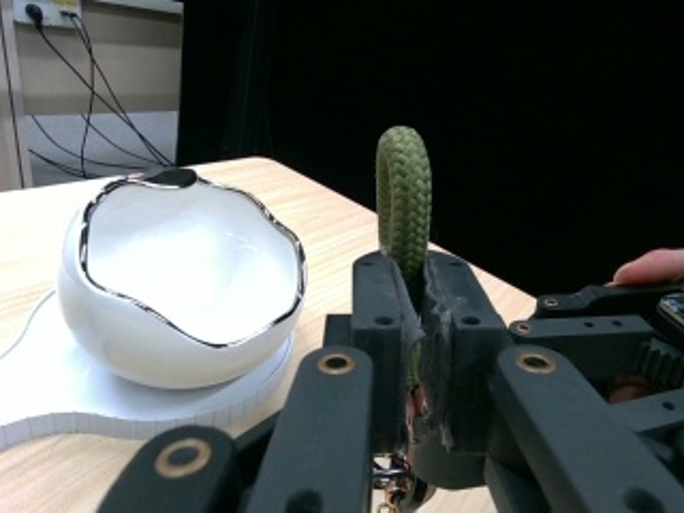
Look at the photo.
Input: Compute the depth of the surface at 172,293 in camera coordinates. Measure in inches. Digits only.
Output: 12.3
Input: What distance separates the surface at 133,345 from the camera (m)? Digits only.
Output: 0.225
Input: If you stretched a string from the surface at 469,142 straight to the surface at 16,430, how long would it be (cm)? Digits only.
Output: 96.0
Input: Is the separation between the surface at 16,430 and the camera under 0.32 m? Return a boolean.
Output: true
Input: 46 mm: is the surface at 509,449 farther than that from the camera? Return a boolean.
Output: true
